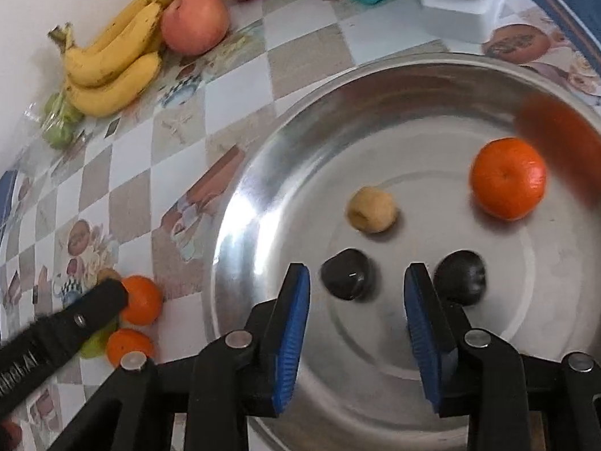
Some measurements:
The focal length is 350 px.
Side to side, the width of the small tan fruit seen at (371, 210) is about 2.6 cm.
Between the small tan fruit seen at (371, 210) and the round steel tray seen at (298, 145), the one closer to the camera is the small tan fruit.
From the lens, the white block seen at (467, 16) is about 20.6 cm away.
